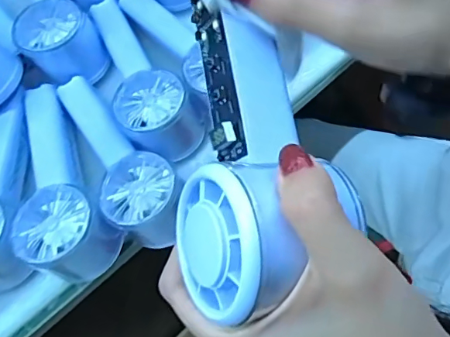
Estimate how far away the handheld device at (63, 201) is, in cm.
34.5
